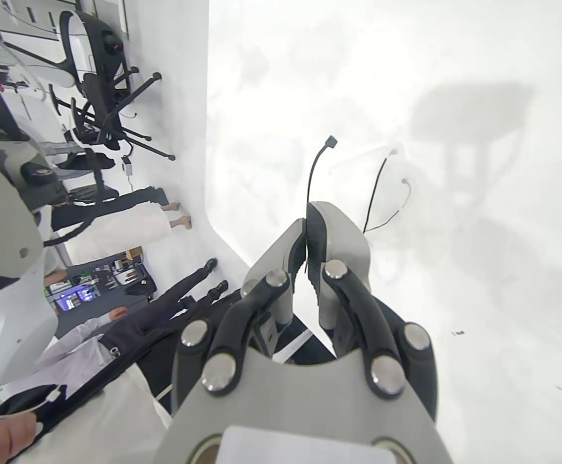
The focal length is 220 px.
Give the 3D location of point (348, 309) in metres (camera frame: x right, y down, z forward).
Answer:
(0.023, 0.025, 0.074)

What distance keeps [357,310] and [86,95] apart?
2.66 meters

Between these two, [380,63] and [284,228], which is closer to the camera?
[380,63]

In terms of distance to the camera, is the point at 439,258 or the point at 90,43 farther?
the point at 90,43

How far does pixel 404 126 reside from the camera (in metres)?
0.18

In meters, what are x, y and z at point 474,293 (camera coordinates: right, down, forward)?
(0.179, 0.056, 0.189)

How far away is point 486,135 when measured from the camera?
14.4 centimetres

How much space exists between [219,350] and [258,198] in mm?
312

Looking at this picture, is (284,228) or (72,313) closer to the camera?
(284,228)

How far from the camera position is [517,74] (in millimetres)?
122

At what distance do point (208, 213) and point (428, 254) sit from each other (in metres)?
0.44

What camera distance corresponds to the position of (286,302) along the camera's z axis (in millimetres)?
85

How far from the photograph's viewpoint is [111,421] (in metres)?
0.68

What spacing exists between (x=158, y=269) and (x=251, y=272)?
464.6cm

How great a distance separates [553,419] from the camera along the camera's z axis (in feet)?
0.59

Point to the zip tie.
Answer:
[313, 168]

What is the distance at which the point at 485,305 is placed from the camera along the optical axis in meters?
0.19

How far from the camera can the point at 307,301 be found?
378 millimetres
